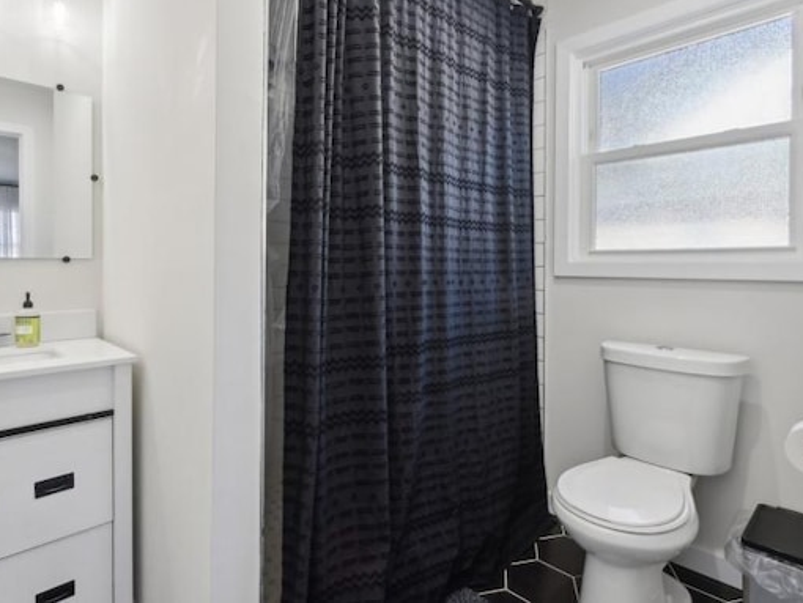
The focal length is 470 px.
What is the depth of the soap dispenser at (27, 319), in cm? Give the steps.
Opposite edges: (27, 291), (26, 347)
Physical size ~ 17.9 cm
Apparent size = sqrt((27 - 26)**2 + (347 - 291)**2) = 56 px
Distance from the camera = focal length * physical size / apparent size = 470 * 17.9 / 56 = 150.2 cm
